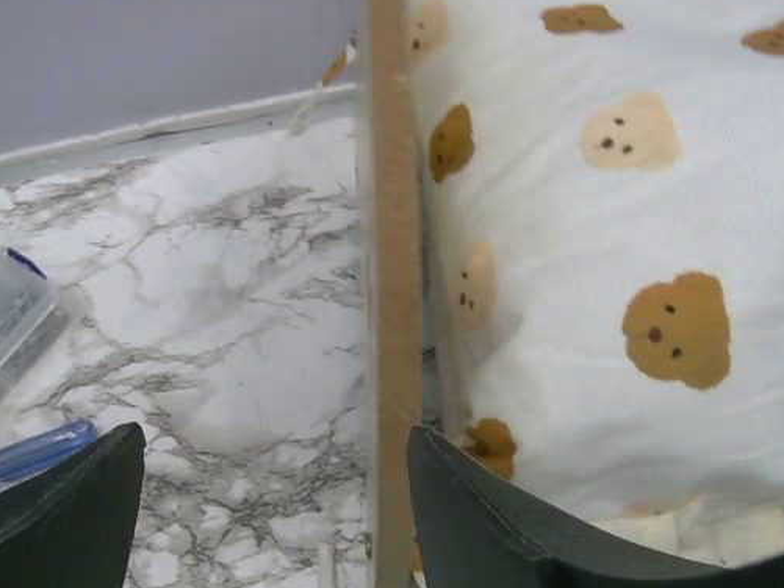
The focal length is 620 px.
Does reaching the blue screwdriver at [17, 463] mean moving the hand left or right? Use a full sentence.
With the gripper as reference, the blue screwdriver sits to the left.

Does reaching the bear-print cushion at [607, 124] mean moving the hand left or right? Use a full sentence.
With the gripper as reference, the bear-print cushion sits to the right.

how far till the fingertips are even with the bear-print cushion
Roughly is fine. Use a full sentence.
Depth-wise, along the approach, the bear-print cushion lies in front of the fingers by 146 mm.

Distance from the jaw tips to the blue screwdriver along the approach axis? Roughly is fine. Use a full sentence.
Along where the gripper points, the separation between its tips and the blue screwdriver is 125 mm.

